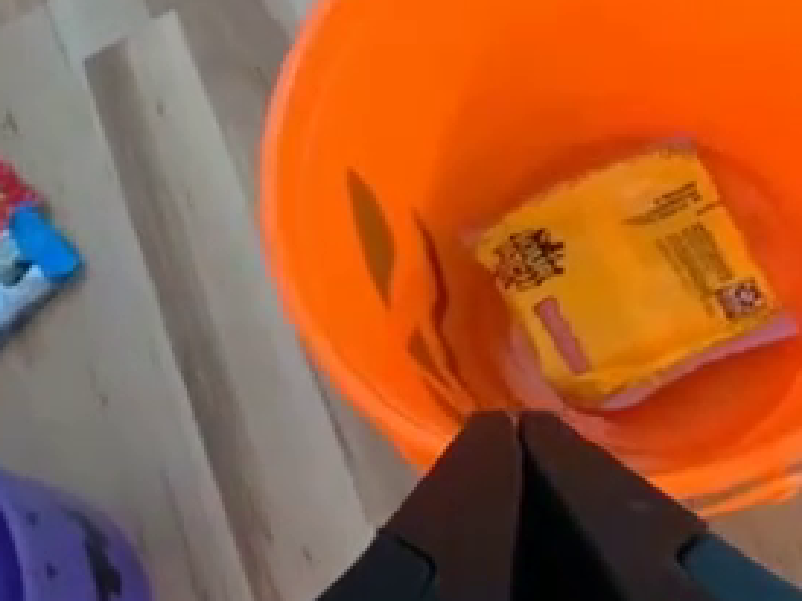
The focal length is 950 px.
Question: Sorting by position in the frame with the highest in the image listed first, which of the orange cup or the yellow candy at (631, 275) comes first?
Answer: the orange cup

Question: Is a leftward sweep from the image centre the one that risks meeting the orange cup?
Answer: no

Question: After a quarter turn to the left, which edge would the orange cup be closer to, the bottom or top?
Answer: top

